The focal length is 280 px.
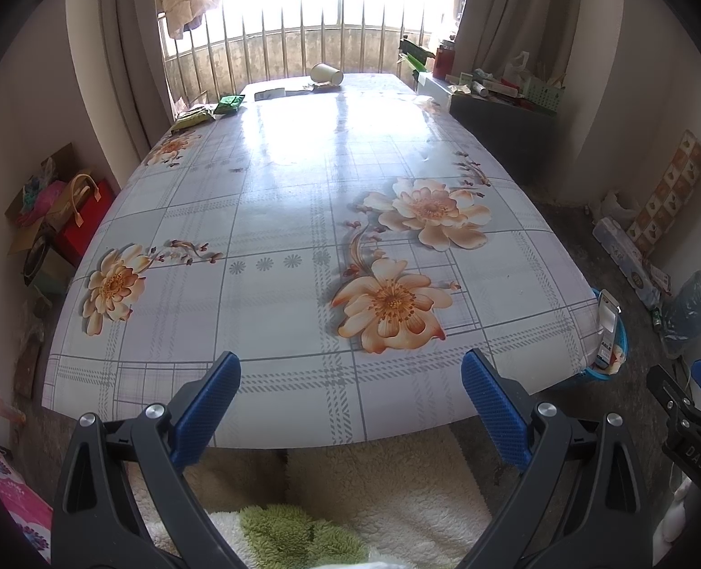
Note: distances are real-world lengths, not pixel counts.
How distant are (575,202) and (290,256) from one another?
1.509 m

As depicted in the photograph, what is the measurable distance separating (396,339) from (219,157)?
344 millimetres

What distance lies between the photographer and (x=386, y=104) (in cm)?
45.3

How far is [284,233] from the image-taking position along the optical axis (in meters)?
0.246

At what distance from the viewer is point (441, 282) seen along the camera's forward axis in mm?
216

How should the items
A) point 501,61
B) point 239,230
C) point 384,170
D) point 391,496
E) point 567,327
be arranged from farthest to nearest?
1. point 501,61
2. point 384,170
3. point 239,230
4. point 567,327
5. point 391,496

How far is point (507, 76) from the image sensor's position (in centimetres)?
81.6

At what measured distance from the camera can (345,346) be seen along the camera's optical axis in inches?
7.29

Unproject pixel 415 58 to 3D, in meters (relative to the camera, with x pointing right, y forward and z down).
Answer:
(0.353, 1.108, -1.224)

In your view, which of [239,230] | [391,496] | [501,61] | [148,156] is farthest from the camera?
[501,61]

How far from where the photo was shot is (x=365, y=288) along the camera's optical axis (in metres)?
0.212

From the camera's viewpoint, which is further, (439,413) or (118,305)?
(118,305)

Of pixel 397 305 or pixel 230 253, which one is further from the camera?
pixel 230 253

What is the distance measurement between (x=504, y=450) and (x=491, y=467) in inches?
25.54

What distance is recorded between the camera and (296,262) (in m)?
0.227

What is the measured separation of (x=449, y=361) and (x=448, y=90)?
3.269 ft

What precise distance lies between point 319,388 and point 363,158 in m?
0.274

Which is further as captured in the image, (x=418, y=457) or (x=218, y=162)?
(x=218, y=162)

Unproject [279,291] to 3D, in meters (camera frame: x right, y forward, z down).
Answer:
(-0.055, 0.210, 0.005)

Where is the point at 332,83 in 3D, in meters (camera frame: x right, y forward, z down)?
(-0.053, 0.653, -0.583)

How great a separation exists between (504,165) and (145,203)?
126.4 cm

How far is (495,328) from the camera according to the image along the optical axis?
0.191 m

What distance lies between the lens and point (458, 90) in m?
0.753
